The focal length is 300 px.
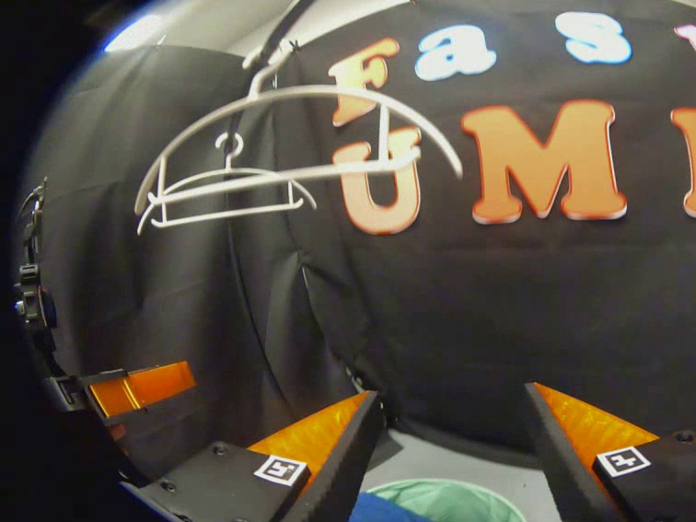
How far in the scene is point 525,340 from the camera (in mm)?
620

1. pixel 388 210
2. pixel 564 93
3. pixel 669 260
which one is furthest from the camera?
pixel 388 210

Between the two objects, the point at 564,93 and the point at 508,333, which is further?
the point at 508,333

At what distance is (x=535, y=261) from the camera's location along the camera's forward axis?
0.575 m

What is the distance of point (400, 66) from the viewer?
71.2cm

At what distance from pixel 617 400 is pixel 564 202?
63.7 cm

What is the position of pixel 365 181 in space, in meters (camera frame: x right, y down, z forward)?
(0.044, -0.268, 0.859)

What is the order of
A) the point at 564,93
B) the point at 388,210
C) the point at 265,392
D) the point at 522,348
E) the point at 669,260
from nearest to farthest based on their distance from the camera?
the point at 669,260 → the point at 564,93 → the point at 522,348 → the point at 388,210 → the point at 265,392

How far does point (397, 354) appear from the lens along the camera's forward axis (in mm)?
919

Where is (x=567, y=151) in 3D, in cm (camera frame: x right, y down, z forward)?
(46.0, -29.1, 47.4)

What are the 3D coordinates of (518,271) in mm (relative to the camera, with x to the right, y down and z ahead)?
(399, 27, 608)

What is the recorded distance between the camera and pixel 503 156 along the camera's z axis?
0.582 metres

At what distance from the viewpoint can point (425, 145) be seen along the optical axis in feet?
2.333

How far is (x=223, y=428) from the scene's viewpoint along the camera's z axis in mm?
900

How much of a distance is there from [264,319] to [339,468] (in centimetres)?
97.4

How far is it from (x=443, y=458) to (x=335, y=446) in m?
1.264

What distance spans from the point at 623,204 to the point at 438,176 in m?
0.465

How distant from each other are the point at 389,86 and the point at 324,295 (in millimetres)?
820

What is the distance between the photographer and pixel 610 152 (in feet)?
1.322

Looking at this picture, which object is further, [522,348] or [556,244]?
[522,348]

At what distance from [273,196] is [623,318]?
1.120m

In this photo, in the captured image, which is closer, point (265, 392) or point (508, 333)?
point (508, 333)

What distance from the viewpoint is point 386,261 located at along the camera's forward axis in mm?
866
